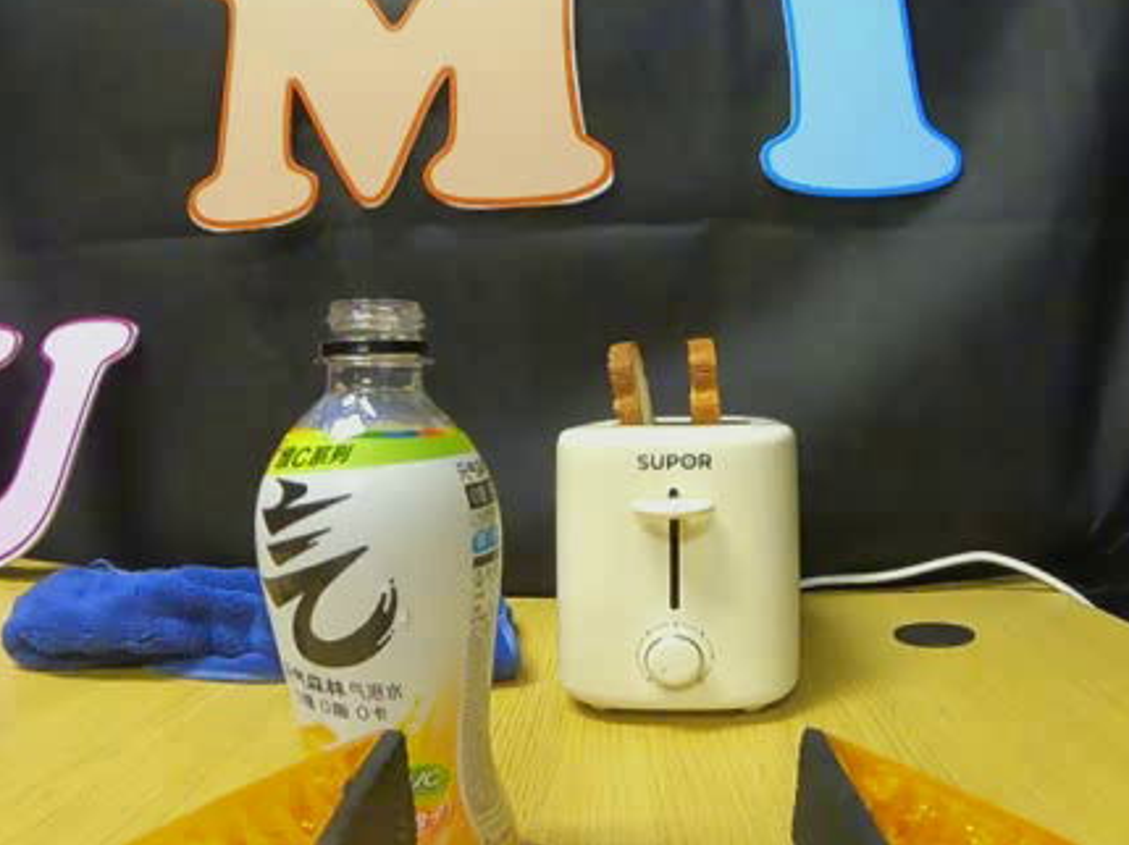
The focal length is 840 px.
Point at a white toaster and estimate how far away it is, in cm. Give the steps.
Position in the image: (678, 492)
Edges: (558, 567), (797, 562)
Size in the image = √((797 - 558)² + (567 - 562)²) = 239 px
Physical size ≈ 12.0 cm
Depth = focal length × physical size / size in the image = 840 × 12.0 / 239 = 42.2 cm
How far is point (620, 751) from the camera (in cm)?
36.6
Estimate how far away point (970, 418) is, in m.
0.628
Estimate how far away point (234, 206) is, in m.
0.691
